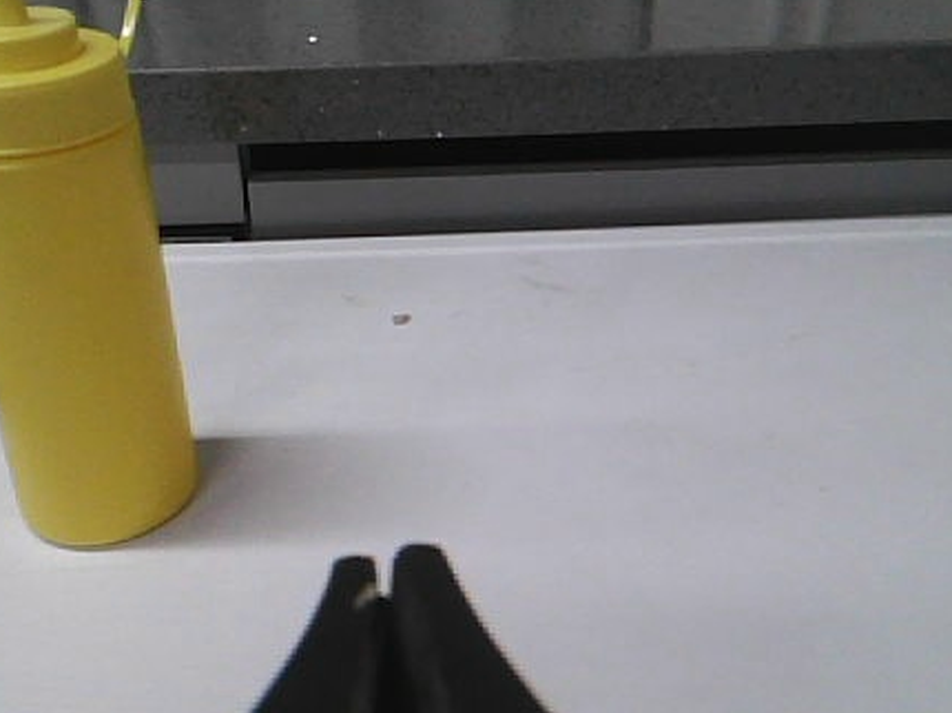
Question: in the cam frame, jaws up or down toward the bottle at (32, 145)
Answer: up

